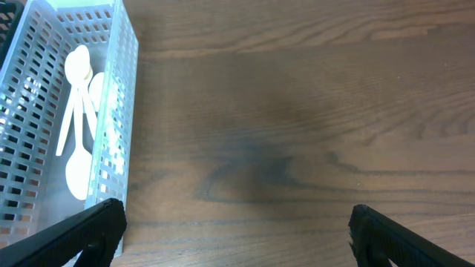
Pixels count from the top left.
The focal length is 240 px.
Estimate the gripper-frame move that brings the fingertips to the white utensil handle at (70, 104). 0.235 meters left / 0.033 meters down / 0.249 meters forward
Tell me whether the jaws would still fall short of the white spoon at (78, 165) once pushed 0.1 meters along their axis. yep
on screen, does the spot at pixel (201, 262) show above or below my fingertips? below
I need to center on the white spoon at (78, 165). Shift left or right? left
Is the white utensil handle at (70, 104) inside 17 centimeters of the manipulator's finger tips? nope
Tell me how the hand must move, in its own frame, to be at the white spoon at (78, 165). 0.201 meters left / 0.093 meters down / 0.185 meters forward
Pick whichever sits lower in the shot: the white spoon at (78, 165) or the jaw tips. the jaw tips
